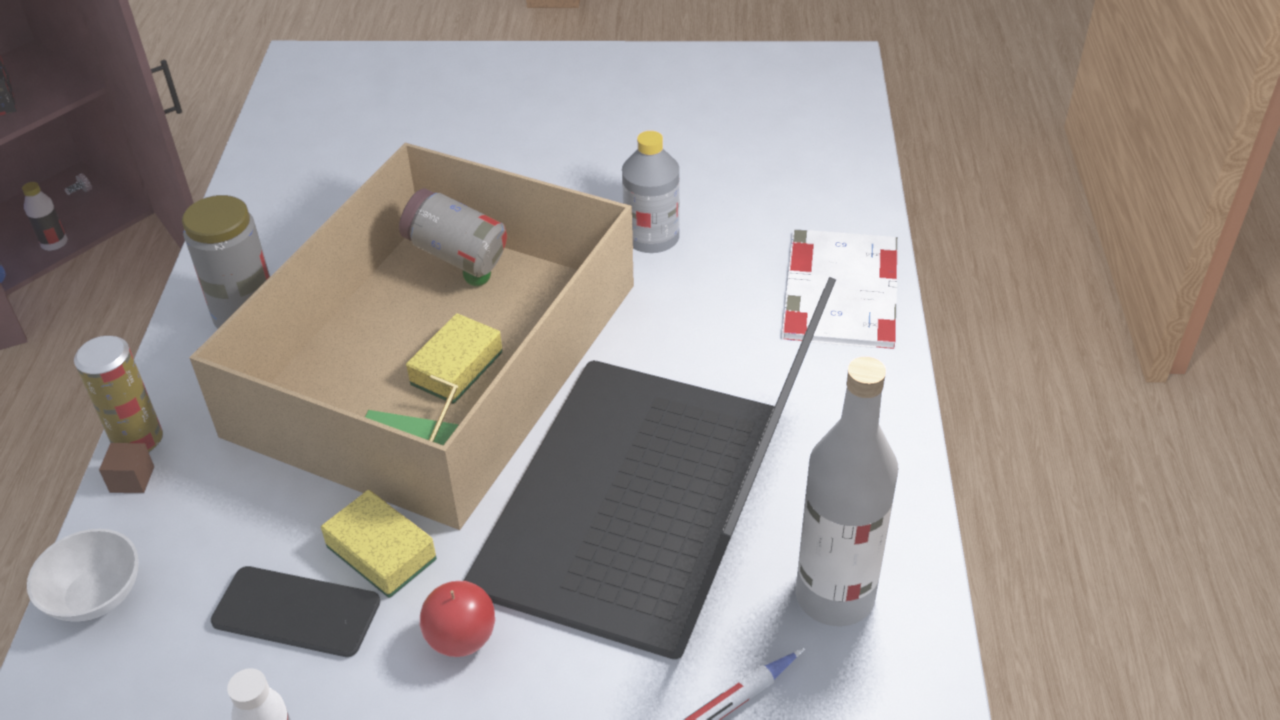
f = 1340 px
**How much distance separates the camera from the laptop seen at 631,504? Tell me briefly.**
I'd estimate 1.33 m.

**How much distance separates the camera from the phone seen at 296,611? Tell me briefly.**
I'd estimate 1.26 m.

**How much distance separates the camera from the block seen at 126,468? Tell me briefly.**
I'd estimate 1.35 m.

**How much distance separates the camera from pixel 734,48? Tell me briefly.**
I'd estimate 1.95 m.

